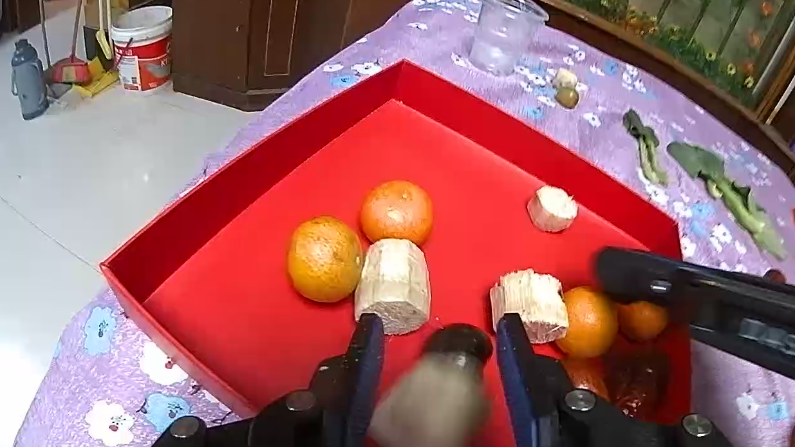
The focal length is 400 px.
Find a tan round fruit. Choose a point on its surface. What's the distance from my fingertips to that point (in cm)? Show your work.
Where the fingertips would meet: at (440, 324), depth: about 13.1 cm
Tan round fruit: at (326, 253), depth: about 13.8 cm
Forward = object depth - fingertip depth = 13.8 - 13.1 = 0.7 cm
Right of the fingertips: about -4.1 cm
Down from the fingertips: about -2.3 cm
Straight-line distance = sqrt(forward^2 + right^2 + down^2) = sqrt(0.7^2 + (-4.1)^2 + (-2.3)^2) = 4.8 cm
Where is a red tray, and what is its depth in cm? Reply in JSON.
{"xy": [201, 279], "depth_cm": 14.0}
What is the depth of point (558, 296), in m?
0.167
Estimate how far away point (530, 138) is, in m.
0.261
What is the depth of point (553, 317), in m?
0.157
